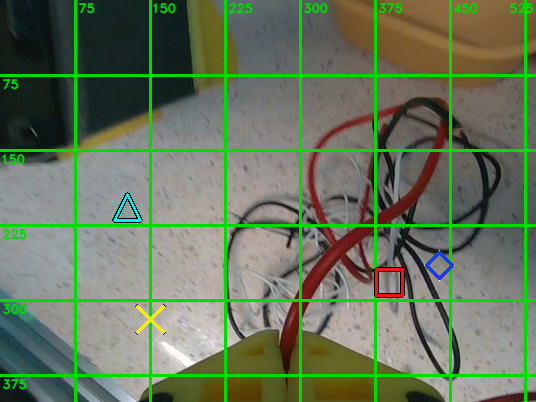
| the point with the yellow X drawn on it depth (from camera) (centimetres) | 29 |
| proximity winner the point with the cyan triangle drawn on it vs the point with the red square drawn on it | point with the red square drawn on it |
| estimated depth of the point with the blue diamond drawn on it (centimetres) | 25 |
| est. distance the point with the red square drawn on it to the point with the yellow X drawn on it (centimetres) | 18 |
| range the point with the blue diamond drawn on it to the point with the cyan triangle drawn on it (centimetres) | 24 |
